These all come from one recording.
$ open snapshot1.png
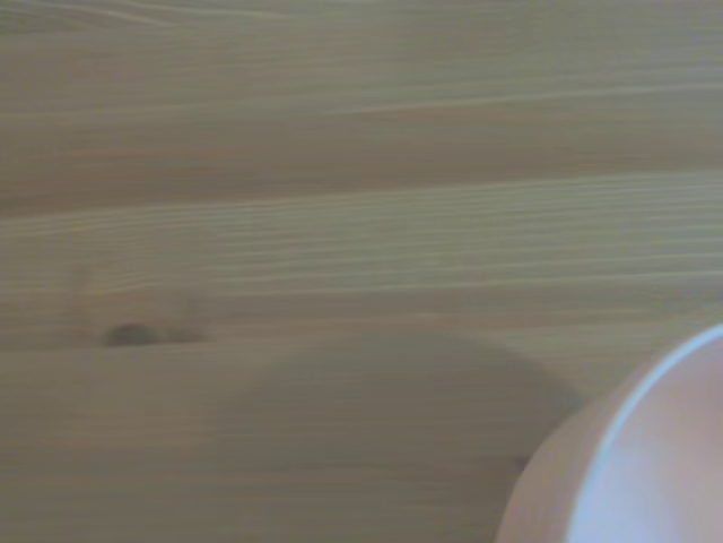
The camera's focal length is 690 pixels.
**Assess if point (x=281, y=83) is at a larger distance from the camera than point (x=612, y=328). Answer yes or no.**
Yes.

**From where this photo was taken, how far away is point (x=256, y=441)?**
Approximately 25.0 cm.

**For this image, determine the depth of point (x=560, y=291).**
Approximately 25.9 cm.

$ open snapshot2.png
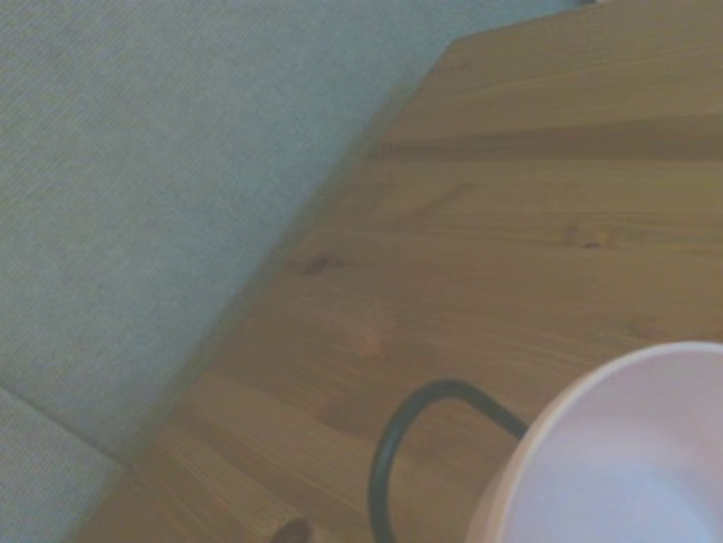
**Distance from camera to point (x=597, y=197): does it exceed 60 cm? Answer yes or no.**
No.

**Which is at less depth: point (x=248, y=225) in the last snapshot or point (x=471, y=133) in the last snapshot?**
Point (x=471, y=133) in the last snapshot.

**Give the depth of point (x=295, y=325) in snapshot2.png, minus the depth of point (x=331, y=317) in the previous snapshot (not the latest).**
22.3 cm.

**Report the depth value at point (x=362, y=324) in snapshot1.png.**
Approximately 26.1 cm.

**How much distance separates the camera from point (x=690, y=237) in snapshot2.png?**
Approximately 32.3 cm.

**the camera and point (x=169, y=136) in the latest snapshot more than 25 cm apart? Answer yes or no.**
Yes.

